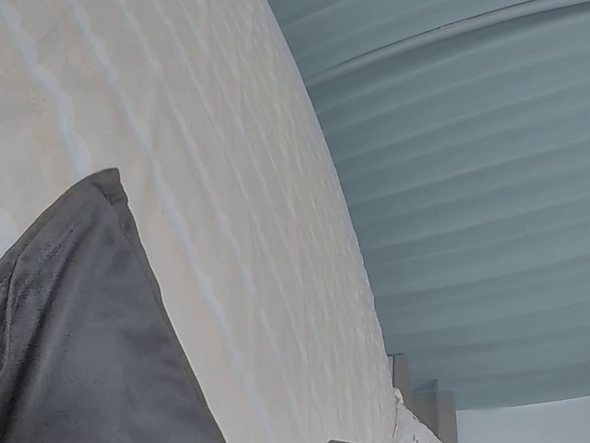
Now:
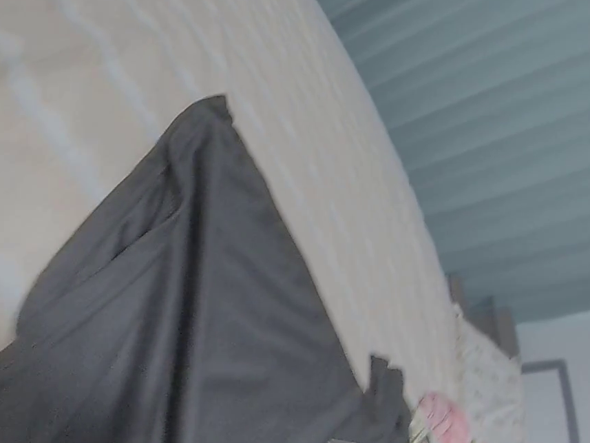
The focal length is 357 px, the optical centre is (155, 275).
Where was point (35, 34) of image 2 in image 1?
out of view
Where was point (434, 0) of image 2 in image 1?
[420, 80]
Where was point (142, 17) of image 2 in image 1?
[37, 71]
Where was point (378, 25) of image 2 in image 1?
[359, 99]
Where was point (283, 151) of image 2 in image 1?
[207, 251]
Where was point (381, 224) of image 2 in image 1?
[324, 322]
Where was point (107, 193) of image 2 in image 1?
out of view
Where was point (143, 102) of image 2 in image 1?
out of view
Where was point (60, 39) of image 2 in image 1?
out of view
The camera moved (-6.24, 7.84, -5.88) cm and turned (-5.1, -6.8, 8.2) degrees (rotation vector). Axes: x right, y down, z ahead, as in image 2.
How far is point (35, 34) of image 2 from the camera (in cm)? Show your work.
In image 1: out of view, so can't triangulate
Estimated depth ~ 19.1 cm
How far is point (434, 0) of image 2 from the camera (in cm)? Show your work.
In image 1: (420, 80)
Lens distortion: too large to triangulate
Estimated depth ~ 83.7 cm
